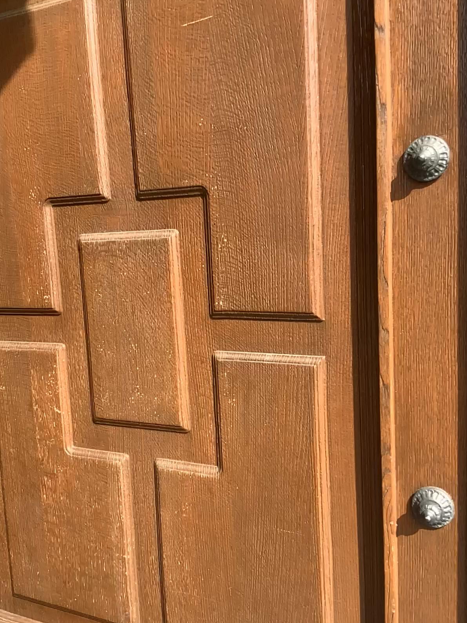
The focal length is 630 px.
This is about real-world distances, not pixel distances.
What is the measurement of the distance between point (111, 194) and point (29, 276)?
0.27m

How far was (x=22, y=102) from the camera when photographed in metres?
1.22

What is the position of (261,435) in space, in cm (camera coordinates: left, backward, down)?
(-5, -108, 21)

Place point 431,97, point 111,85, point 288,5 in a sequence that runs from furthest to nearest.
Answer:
point 111,85
point 288,5
point 431,97

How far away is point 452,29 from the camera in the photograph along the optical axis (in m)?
0.85

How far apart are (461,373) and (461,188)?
26 centimetres

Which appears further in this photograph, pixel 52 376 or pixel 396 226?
pixel 52 376

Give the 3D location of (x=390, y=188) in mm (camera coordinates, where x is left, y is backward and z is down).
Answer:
(-233, -933, -182)

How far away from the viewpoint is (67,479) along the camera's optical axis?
1.30m

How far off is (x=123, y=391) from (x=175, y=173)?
0.42m

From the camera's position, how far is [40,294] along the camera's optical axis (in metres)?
1.27

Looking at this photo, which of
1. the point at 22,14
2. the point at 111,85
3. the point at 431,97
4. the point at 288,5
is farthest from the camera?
the point at 22,14

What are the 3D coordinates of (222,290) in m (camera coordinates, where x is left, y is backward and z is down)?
(0.02, -1.08, -0.04)

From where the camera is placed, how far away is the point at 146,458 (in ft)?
3.99

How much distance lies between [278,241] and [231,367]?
0.24 m

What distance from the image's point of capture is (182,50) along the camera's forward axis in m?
1.05

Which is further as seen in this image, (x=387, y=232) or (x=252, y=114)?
(x=252, y=114)

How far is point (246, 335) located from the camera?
108cm

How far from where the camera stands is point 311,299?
101 cm

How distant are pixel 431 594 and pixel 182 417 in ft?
1.65

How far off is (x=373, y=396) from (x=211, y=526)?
404mm

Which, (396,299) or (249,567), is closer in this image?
(396,299)

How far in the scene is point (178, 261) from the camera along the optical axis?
1.12m
